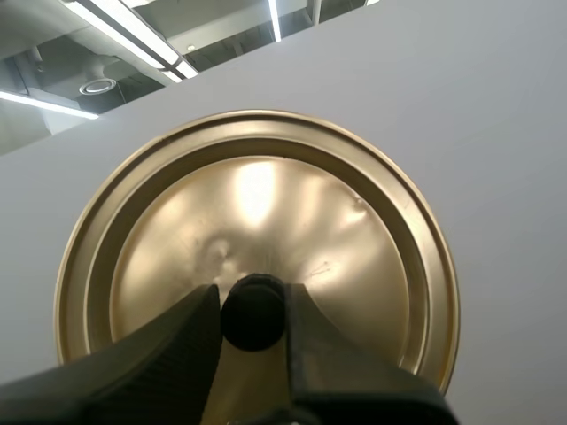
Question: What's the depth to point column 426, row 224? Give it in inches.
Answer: 5.8 in.

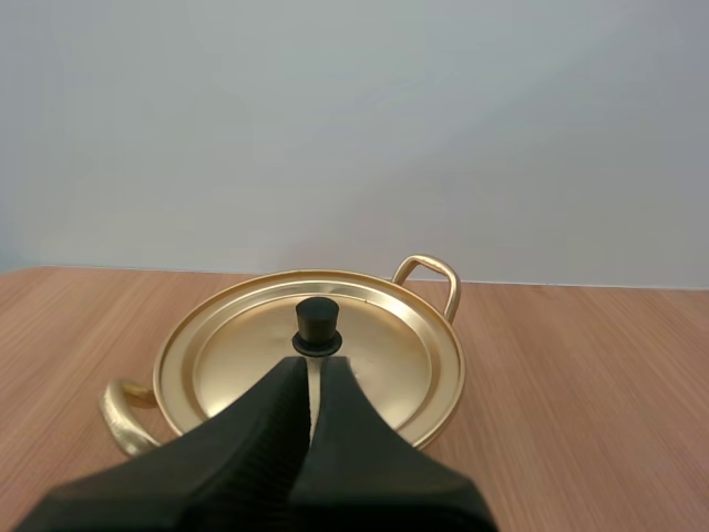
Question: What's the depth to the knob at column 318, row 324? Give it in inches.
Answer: 8.9 in.

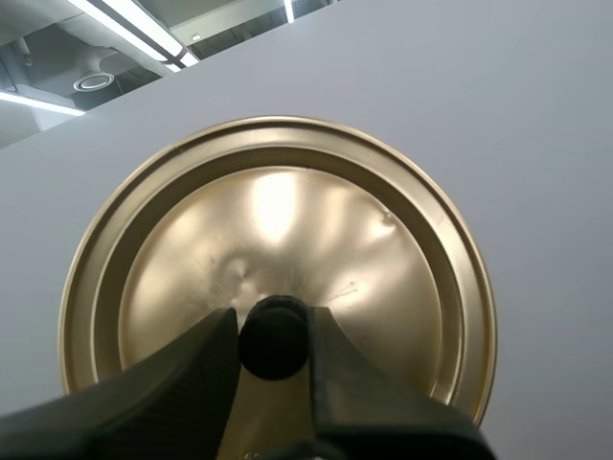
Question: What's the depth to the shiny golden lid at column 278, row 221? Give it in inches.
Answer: 6.3 in.

